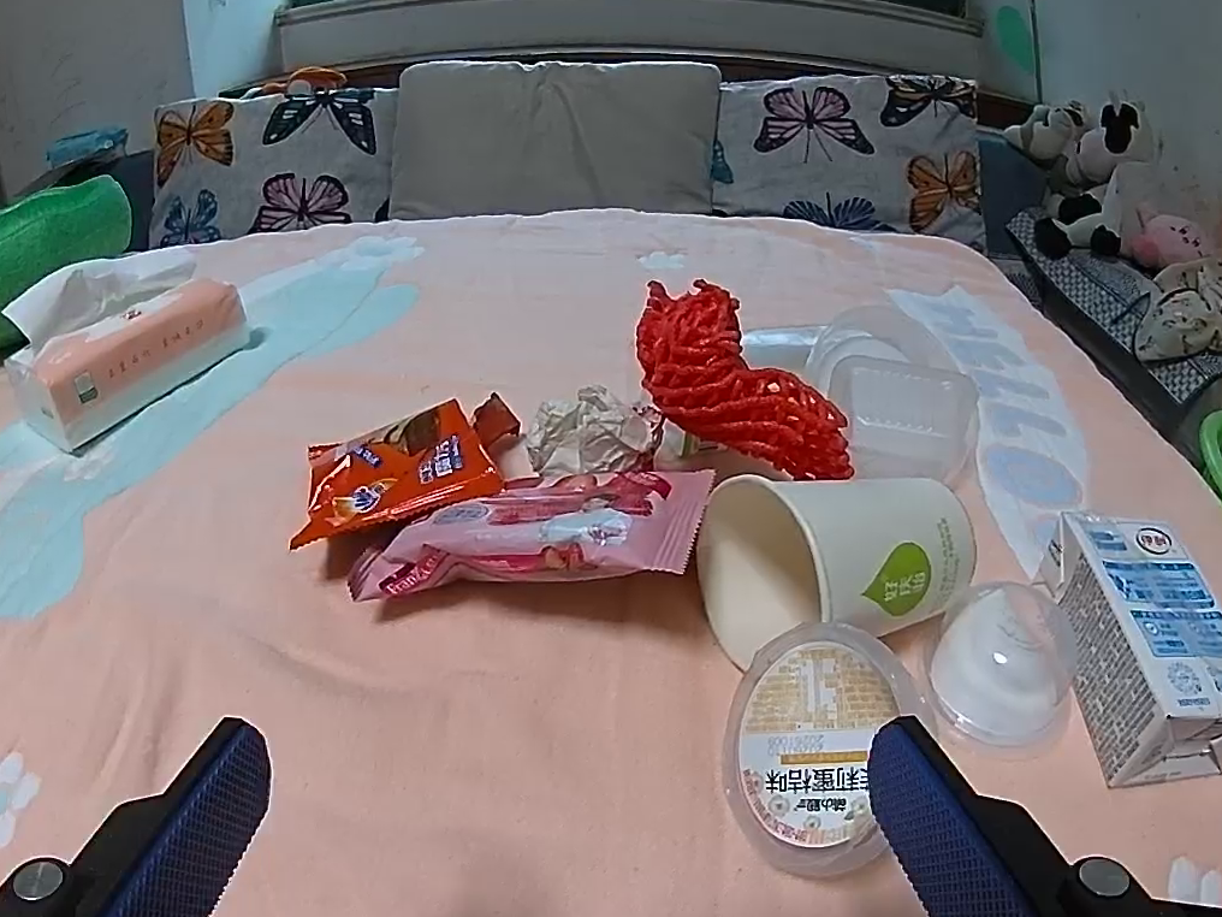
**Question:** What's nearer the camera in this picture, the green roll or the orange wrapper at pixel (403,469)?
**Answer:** The orange wrapper

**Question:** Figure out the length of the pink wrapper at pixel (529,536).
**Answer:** 11.3cm

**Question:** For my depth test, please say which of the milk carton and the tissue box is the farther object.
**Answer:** The tissue box

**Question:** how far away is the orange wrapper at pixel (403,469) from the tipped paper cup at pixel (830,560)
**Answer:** 17.3cm

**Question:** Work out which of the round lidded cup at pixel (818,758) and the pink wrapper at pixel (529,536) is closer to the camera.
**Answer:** The round lidded cup

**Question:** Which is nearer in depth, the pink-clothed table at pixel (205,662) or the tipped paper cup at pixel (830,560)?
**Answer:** The tipped paper cup

